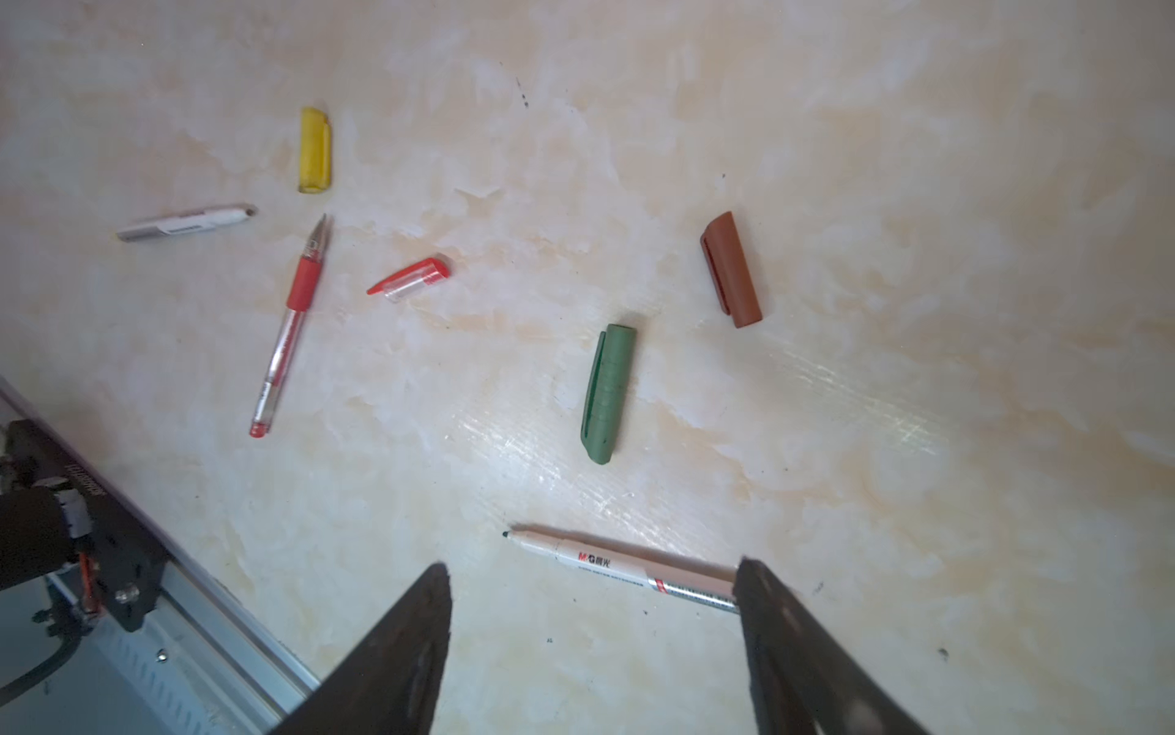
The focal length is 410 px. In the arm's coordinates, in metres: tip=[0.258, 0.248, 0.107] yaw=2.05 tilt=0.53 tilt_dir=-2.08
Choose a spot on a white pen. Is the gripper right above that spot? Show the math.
White pen: at (623, 563)
Where the gripper would land: (656, 468)
Offset right in the picture ≈ -0.015 m
Offset up in the picture ≈ -0.041 m
Picture right, in the arm's axes = (cos(yaw), sin(yaw)) = (cos(2.05), sin(2.05)) = (-0.461, 0.887)
Picture up, in the arm's axes = (-sin(yaw), cos(yaw)) = (-0.887, -0.461)
Move = offset right × picture right + offset up × picture up = -0.015 × (-0.461, 0.887) + (-0.041) × (-0.887, -0.461) = (0.043, 0.006) m
Goal = tip + move = (0.258, 0.248) + (0.043, 0.006) = (0.301, 0.254) m
Distance to move = √(0.043² + 0.006²) = 0.043 m
Lined up (within 0.02 m)? 0.043 ≥ 0.02, so no
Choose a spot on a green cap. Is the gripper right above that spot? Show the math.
Green cap: at (608, 394)
Where the gripper would land: (656, 468)
Offset right in the picture ≈ -0.019 m
Offset up in the picture ≈ 0.033 m
Picture right, in the arm's axes = (cos(yaw), sin(yaw)) = (cos(2.05), sin(2.05)) = (-0.461, 0.887)
Picture up, in the arm's axes = (-sin(yaw), cos(yaw)) = (-0.887, -0.461)
Move = offset right × picture right + offset up × picture up = -0.019 × (-0.461, 0.887) + 0.033 × (-0.887, -0.461) = (-0.021, -0.032) m
Goal = tip + move = (0.258, 0.248) + (-0.021, -0.032) = (0.237, 0.216) m
Distance to move = √((-0.021)² + (-0.032)²) = 0.038 m
Lined up (within 0.02 m)? 0.038 ≥ 0.02, so no
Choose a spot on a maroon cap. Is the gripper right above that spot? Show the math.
Maroon cap: at (730, 269)
Where the gripper would land: (656, 468)
Offset right in the picture ≈ 0.030 m
Offset up in the picture ≈ 0.081 m
Picture right, in the arm's axes = (cos(yaw), sin(yaw)) = (cos(2.05), sin(2.05)) = (-0.461, 0.887)
Picture up, in the arm's axes = (-sin(yaw), cos(yaw)) = (-0.887, -0.461)
Move = offset right × picture right + offset up × picture up = 0.030 × (-0.461, 0.887) + 0.081 × (-0.887, -0.461) = (-0.086, -0.011) m
Goal = tip + move = (0.258, 0.248) + (-0.086, -0.011) = (0.172, 0.237) m
Distance to move = √((-0.086)² + (-0.011)²) = 0.087 m
Lined up (within 0.02 m)? 0.087 ≥ 0.02, so no
